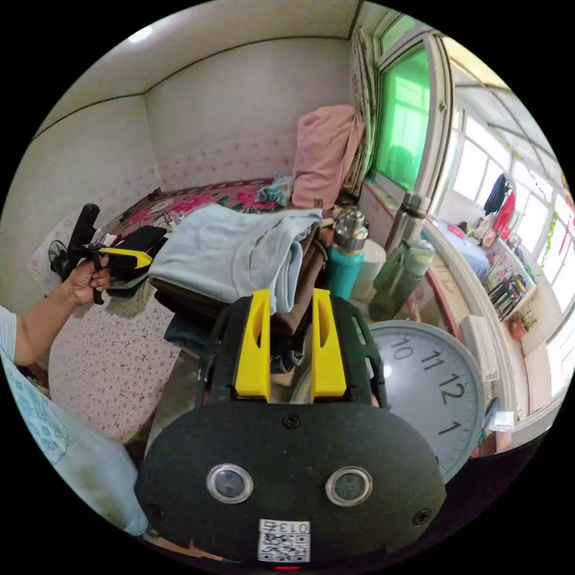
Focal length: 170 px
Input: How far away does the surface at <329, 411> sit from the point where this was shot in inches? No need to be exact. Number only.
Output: 2
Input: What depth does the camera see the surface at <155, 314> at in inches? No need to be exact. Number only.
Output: 26
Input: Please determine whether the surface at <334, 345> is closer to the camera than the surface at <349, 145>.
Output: Yes.
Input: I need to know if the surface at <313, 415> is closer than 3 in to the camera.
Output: Yes.
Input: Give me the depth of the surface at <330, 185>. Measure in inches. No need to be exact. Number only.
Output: 50
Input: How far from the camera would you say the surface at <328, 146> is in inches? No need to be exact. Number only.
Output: 42
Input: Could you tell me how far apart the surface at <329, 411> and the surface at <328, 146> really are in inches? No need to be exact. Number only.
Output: 64
